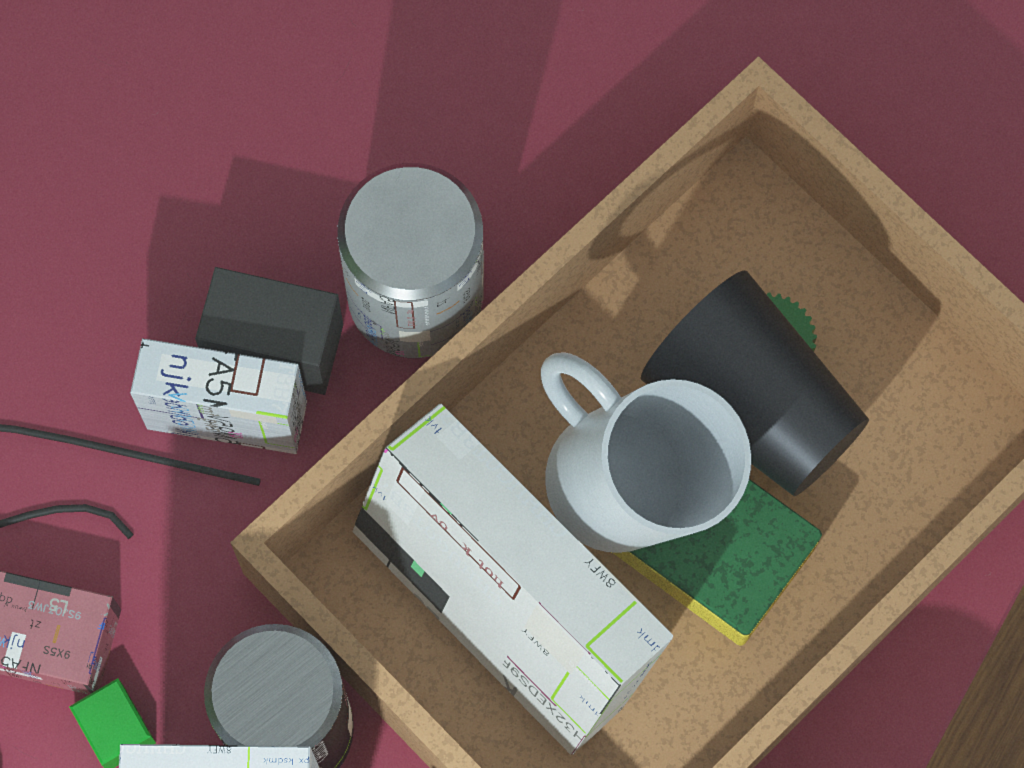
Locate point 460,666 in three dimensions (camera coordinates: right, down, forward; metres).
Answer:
(-0.027, 0.148, 1.394)

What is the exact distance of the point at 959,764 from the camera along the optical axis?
80.76 inches

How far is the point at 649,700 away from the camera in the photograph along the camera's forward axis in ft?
4.559

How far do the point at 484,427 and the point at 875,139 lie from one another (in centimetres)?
27.4

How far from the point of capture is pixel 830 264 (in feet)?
4.782

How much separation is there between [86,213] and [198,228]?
6.2 centimetres

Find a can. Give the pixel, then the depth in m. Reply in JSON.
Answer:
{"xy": [279, 694], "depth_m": 1.269}

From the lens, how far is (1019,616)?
2.084m

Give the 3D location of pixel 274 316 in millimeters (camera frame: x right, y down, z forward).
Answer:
(-124, -35, 1391)

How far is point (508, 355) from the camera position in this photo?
143.9 cm

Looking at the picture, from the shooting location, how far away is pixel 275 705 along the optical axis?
1267 millimetres

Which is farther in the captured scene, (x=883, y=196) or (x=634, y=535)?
(x=883, y=196)

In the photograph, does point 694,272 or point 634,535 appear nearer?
point 634,535

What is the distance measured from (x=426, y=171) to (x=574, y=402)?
140 millimetres

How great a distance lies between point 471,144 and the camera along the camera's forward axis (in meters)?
1.479

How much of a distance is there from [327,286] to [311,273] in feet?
0.038

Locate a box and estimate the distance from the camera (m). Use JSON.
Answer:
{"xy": [508, 579], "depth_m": 1.304}

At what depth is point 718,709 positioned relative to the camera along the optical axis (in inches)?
54.66

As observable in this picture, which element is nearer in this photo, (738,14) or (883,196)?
(883,196)
